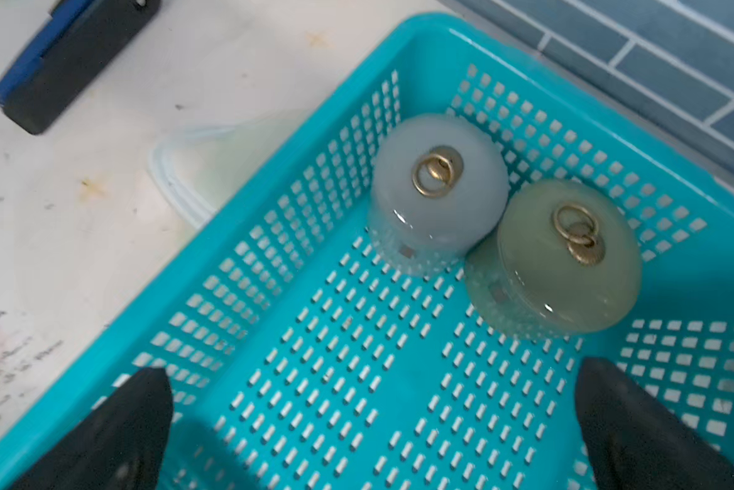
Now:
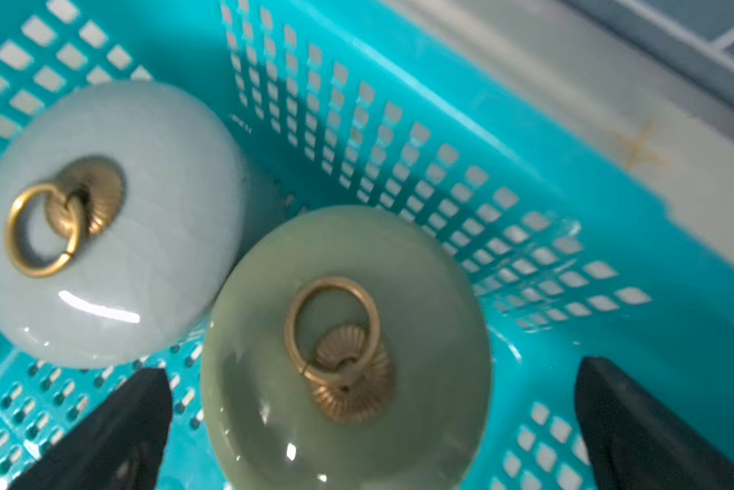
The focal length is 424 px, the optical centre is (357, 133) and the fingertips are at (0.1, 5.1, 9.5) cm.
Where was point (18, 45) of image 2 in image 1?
[378, 94]
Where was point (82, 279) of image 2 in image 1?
[450, 201]
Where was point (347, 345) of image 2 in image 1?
[583, 230]
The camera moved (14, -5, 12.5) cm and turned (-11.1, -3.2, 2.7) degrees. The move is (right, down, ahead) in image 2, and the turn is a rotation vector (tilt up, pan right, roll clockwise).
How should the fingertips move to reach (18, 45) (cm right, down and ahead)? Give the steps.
Match in image 1: (378, 94)
Lens distortion: small
Corrected for the turn = (378, 94) rotated by (11.1, 3.2, -2.7) degrees = (399, 7)
Disparity in x = 399 - 18 = 381 px
Pixels from centre = 399 - 357 = 42 px
Depth = (focal length * move right - pixels from centre * move ahead) / disparity = (424 * 14 - 42 * 12.5) / 381 = (5936 - 525) / 381 = 5411 / 381 = 14.2 cm
Right of the camera ~ -11.4 cm
Down from the camera ~ -2.8 cm
From the fingertips = (right, down, depth) - fingertips = (-11.4, -2.8, 14.2) - (0.1, 5.1, 9.5) = (-11.5, -7.9, 4.7) cm
Between the fingers? no
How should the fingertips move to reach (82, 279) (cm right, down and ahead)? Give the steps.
Match in image 1: (450, 201)
Lens distortion: small
Corrected for the turn = (450, 201) rotated by (11.1, 3.2, -2.7) degrees = (475, 114)
Disparity in x = 475 - 82 = 393 px
Pixels from centre = 475 - 357 = 118 px
Depth = (focal length * move right - pixels from centre * move ahead) / disparity = (424 * 14 - 118 * 12.5) / 393 = (5936 - 1475) / 393 = 4461 / 393 = 11.4 cm
Right of the camera ~ -7.5 cm
Down from the camera ~ 3.6 cm
From the fingertips = (right, down, depth) - fingertips = (-7.5, 3.6, 11.4) - (0.1, 5.1, 9.5) = (-7.6, -1.5, 1.9) cm
Between the fingers? no
